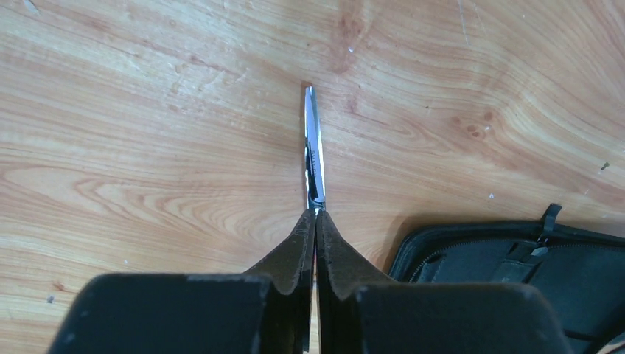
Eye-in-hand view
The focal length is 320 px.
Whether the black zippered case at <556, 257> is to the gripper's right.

Yes

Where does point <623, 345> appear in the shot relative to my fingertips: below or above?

Below

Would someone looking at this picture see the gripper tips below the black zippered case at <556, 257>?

No

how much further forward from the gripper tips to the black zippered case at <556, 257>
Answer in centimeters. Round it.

2 centimeters

